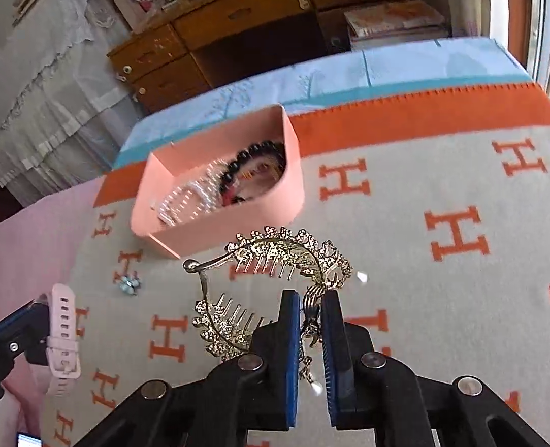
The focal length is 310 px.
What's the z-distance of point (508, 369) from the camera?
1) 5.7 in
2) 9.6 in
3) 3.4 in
1)
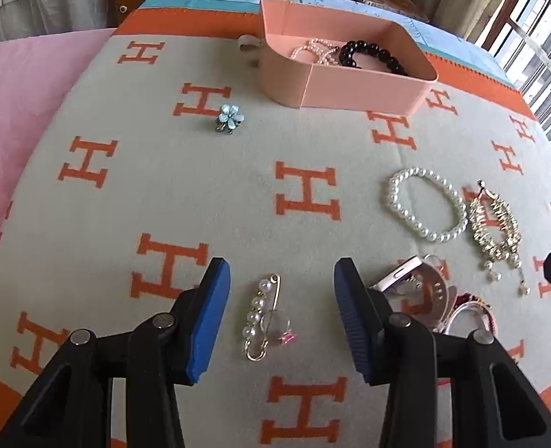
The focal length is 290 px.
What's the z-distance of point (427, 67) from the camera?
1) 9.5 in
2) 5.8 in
1)
